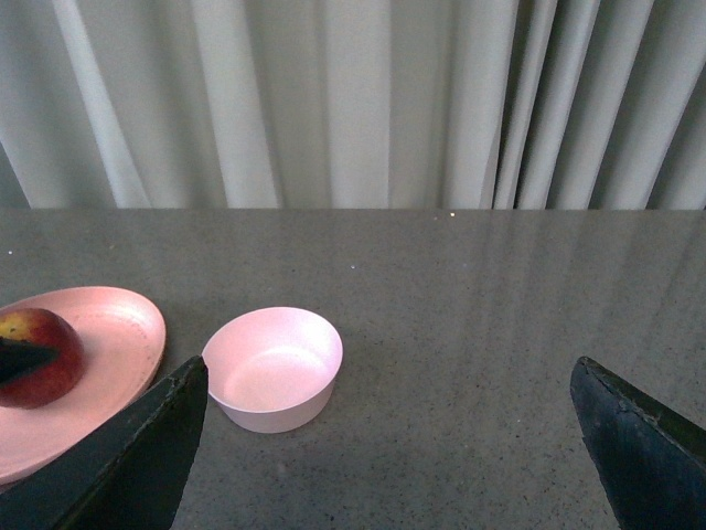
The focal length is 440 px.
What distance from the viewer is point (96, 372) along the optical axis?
41.5 centimetres

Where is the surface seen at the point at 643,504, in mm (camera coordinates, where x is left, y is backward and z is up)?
(-53, -79, -42)

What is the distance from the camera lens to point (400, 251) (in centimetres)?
61.8

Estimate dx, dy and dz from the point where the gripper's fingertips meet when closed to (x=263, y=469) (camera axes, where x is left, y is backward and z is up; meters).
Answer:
(0.077, -0.236, -0.131)

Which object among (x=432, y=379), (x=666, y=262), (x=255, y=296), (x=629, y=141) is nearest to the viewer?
(x=432, y=379)

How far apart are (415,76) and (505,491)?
0.519 meters

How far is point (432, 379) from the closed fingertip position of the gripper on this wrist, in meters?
0.328

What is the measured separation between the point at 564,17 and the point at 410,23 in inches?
7.45

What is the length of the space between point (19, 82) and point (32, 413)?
53.0 cm

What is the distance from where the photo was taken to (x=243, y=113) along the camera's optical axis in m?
0.643

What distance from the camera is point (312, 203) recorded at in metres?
0.747

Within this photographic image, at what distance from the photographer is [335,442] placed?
0.356 m

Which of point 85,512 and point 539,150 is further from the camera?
point 539,150

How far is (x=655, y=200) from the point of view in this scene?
2.331 feet

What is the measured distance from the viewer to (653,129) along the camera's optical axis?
24.57 inches

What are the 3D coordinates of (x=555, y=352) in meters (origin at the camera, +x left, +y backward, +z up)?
(-0.203, -0.440, -0.083)

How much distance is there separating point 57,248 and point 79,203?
17.8 cm

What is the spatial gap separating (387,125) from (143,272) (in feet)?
1.288

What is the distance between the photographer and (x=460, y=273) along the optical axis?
566 mm

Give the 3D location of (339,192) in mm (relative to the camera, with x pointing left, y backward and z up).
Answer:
(23, -717, 126)

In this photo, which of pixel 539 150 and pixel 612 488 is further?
pixel 539 150

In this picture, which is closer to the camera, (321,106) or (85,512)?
(85,512)

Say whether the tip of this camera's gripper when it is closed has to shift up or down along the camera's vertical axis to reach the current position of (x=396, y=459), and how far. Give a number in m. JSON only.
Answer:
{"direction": "down", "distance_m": 0.126}

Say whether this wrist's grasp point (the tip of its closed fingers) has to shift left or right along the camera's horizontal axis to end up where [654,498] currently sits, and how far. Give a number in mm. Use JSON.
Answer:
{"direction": "right", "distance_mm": 45}

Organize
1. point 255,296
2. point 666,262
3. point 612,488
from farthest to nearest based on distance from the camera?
1. point 666,262
2. point 255,296
3. point 612,488

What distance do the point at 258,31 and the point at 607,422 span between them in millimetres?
646

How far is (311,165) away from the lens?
0.707 meters
